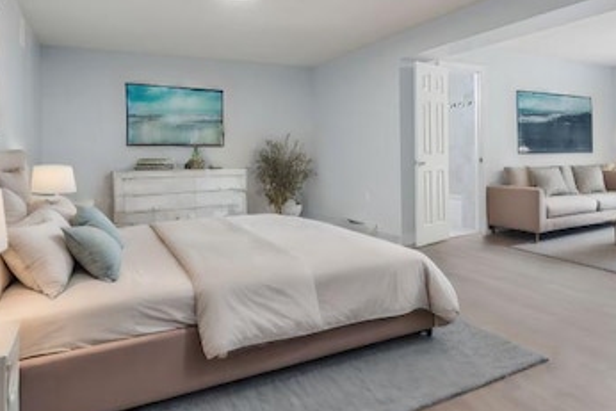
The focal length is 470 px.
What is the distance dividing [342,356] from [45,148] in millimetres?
4800

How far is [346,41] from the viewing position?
534 centimetres

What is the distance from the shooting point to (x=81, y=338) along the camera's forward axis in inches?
84.8

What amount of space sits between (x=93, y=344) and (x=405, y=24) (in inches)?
153

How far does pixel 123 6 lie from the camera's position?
13.7 ft

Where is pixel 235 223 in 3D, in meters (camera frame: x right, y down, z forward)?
(-0.53, 0.12, 3.82)

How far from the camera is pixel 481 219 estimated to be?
5986 mm

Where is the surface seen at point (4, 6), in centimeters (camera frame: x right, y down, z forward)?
(-215, -146, 359)

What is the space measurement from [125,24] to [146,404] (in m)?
3.78

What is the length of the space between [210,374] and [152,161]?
4408mm

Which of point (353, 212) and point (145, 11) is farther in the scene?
point (353, 212)

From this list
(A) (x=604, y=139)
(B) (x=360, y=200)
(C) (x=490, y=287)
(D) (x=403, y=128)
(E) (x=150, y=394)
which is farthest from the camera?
(A) (x=604, y=139)

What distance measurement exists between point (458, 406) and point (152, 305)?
4.70 feet

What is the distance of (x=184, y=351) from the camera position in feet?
7.58

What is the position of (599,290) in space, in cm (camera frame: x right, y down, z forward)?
(230, 67, 349)

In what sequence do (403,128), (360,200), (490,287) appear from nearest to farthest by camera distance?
(490,287) → (403,128) → (360,200)

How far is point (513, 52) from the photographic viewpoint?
241 inches

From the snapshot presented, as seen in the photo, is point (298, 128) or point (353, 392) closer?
point (353, 392)

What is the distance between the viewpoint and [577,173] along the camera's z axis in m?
6.21

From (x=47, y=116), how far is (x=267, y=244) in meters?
4.24

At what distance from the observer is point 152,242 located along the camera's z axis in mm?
3335

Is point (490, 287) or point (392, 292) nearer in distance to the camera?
point (392, 292)

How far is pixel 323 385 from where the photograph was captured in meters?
2.40
